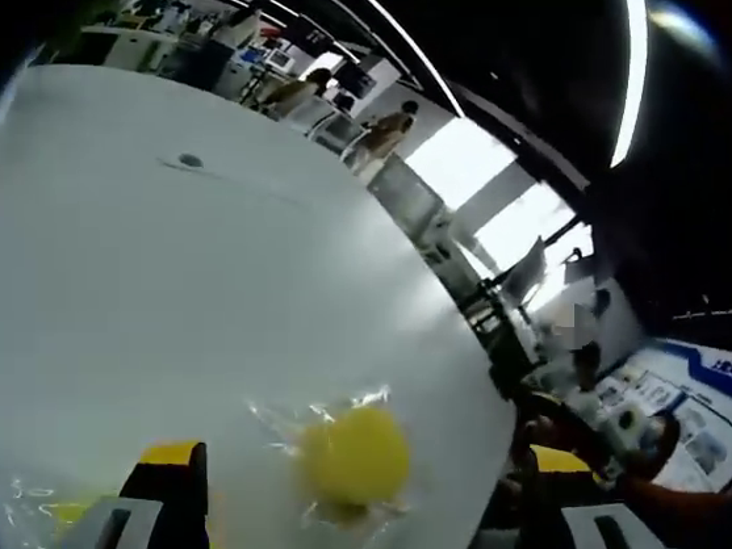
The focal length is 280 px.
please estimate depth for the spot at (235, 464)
approximately 12.8 centimeters
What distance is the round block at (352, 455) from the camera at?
approximately 15.1 centimeters
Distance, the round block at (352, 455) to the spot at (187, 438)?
approximately 10.7 centimeters
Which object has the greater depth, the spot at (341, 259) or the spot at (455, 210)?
the spot at (455, 210)
